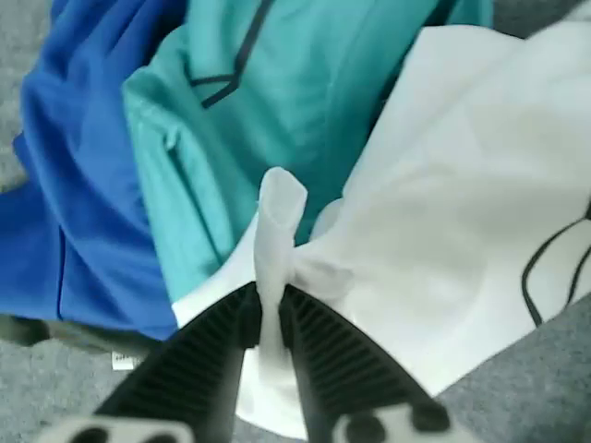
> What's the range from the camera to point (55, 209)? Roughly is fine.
17 centimetres
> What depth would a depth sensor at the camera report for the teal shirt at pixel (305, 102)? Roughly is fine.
16 centimetres
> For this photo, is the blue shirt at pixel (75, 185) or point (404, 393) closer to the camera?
point (404, 393)
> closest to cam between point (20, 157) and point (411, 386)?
point (411, 386)
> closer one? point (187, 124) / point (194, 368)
point (194, 368)
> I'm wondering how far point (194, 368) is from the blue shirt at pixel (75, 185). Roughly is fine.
11 centimetres
